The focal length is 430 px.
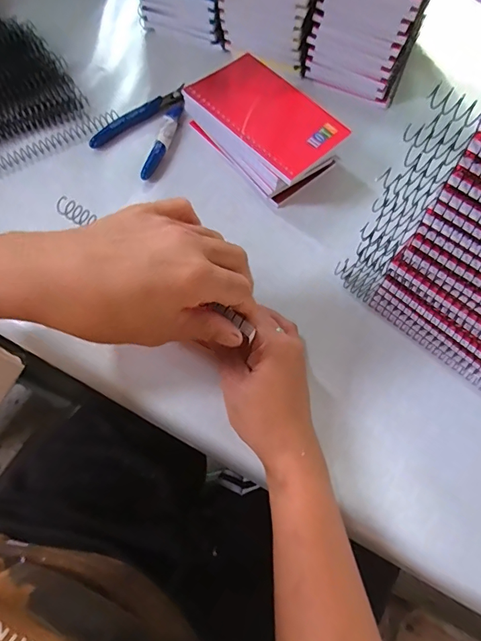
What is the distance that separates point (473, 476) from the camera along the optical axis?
316mm

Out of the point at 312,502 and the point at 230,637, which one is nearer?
the point at 312,502

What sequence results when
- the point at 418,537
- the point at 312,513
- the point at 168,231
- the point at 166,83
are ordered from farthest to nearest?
the point at 166,83 > the point at 418,537 > the point at 312,513 > the point at 168,231

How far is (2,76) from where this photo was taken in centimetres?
42.7

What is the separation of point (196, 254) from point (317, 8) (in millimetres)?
330

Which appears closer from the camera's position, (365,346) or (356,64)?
(365,346)

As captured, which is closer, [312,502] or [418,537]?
[312,502]

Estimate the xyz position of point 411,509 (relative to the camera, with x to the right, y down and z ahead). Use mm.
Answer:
(122, 135, 306)

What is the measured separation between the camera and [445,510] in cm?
30.9

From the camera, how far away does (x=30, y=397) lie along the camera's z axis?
116.8 cm

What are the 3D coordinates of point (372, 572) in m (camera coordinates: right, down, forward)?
(0.133, 0.254, 0.434)

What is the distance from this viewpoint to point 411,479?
315 mm

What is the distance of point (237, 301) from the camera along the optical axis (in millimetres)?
246

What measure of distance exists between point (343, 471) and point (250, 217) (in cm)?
23.3

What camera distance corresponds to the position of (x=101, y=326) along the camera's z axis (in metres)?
0.209

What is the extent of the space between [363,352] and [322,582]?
170 millimetres

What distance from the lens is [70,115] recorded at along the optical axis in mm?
431

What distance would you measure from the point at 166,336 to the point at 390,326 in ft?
0.682

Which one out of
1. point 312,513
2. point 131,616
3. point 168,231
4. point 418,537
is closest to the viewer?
point 168,231

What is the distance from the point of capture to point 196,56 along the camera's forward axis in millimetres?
489

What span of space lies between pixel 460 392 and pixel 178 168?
0.320 metres

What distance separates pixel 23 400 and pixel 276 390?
1.041m

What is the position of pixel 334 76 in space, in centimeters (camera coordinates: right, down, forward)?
(10.0, -25.9, 45.6)
